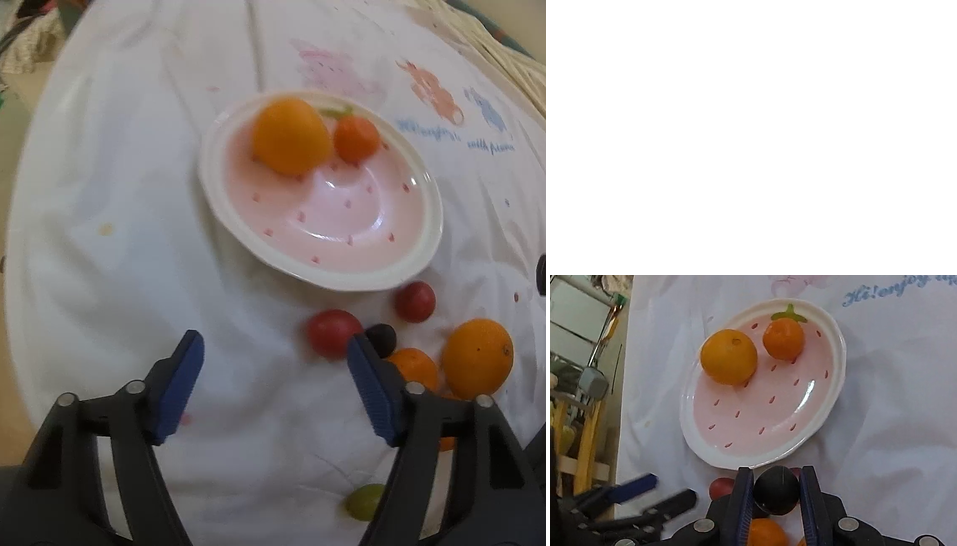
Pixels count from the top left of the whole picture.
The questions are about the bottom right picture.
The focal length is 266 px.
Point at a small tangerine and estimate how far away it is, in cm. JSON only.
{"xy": [783, 340], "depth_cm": 25.7}
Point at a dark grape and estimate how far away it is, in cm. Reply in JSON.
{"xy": [776, 495], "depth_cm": 11.1}
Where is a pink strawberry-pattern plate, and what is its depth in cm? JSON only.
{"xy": [820, 423], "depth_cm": 21.1}
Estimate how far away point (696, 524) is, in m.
0.08
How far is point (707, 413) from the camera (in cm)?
30.3
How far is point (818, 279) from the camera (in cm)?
29.0
